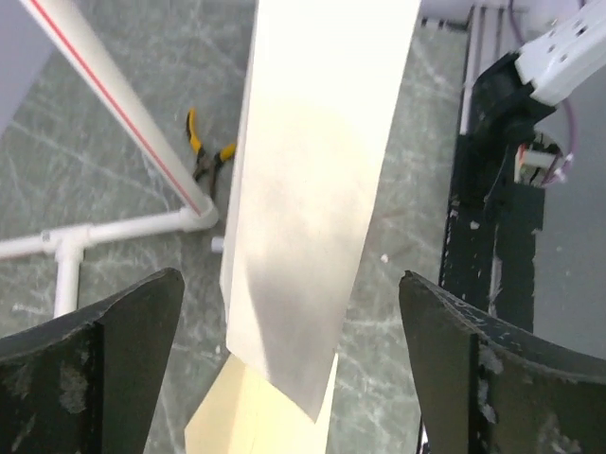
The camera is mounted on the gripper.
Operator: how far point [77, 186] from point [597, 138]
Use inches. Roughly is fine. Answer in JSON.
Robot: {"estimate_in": 31}
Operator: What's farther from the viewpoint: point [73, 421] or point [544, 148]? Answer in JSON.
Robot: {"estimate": "point [544, 148]"}
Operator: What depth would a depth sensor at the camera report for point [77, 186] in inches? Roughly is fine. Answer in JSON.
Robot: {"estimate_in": 24}
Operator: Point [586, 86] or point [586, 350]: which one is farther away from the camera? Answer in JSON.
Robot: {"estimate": "point [586, 86]"}
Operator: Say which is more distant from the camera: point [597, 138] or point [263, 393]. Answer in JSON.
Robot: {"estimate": "point [597, 138]"}
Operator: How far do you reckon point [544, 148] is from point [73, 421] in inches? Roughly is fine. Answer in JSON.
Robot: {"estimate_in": 26}
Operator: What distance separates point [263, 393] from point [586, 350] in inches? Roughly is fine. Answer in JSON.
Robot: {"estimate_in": 15}
